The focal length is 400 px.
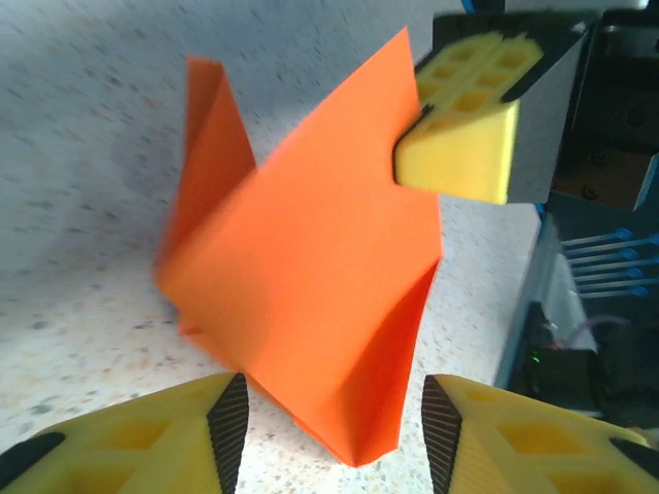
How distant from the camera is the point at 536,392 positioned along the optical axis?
40.3 cm

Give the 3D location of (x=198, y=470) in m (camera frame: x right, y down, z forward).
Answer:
(-0.021, 0.036, 0.064)

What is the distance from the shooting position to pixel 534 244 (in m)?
0.561

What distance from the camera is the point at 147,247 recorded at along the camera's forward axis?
160mm

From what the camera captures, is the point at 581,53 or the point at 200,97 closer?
the point at 581,53

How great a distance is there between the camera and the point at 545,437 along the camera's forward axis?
6.8 centimetres

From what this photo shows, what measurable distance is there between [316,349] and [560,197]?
635mm

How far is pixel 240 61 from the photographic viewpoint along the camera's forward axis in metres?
0.213

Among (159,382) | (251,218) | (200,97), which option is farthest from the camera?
(200,97)

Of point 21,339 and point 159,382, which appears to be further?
point 159,382

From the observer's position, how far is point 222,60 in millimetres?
204

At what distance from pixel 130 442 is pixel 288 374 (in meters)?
0.066

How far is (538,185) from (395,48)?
73mm

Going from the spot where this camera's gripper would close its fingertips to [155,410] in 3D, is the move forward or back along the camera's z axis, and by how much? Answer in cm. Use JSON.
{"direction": "back", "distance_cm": 2.2}

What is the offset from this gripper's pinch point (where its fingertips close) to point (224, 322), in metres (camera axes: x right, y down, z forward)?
(-0.029, -0.014, 0.013)

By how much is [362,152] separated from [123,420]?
0.089 metres

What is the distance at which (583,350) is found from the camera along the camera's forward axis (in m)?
0.405

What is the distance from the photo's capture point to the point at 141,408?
2.81 inches

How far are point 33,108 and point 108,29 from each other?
4.9 centimetres

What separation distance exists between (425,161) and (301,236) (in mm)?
48

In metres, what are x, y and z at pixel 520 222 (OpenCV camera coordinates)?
(0.254, -0.031, 0.530)

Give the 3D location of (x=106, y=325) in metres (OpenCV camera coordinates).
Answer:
(-0.081, 0.029, 0.144)

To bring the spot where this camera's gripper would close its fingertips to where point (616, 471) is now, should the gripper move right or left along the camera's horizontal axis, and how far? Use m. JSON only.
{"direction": "right", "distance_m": 0.038}

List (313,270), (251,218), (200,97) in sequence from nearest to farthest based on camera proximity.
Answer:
1. (251,218)
2. (313,270)
3. (200,97)

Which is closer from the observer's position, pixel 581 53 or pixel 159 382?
pixel 581 53

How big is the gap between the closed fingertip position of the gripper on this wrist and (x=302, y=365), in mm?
43

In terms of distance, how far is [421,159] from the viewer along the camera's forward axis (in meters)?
0.128
